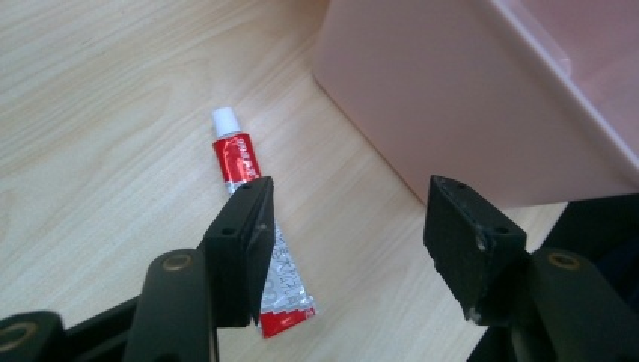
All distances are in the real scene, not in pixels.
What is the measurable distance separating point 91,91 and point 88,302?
0.114 meters

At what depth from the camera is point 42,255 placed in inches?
6.41

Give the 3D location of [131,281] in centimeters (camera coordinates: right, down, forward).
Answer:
(-9.9, 5.3, 17.1)

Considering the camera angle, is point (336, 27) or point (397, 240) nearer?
point (336, 27)

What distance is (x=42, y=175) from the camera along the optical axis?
0.169 metres

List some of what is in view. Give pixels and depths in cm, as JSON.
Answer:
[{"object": "tube", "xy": [282, 276], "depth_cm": 17.8}]

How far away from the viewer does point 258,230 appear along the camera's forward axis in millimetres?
82

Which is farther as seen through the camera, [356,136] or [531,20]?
[531,20]

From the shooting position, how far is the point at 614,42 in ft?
0.835

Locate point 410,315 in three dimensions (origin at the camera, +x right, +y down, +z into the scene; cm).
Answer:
(5.8, 8.5, 20.7)

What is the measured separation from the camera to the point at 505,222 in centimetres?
7.4

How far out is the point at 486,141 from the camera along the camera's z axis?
14.1cm

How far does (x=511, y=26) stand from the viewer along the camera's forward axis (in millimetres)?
101

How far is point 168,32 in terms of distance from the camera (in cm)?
20.1

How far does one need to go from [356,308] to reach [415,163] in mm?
95

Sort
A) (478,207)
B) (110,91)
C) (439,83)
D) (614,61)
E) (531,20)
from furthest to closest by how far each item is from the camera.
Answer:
(531,20)
(614,61)
(110,91)
(439,83)
(478,207)

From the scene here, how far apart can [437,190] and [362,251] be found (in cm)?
12.2

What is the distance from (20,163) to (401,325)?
0.231 meters
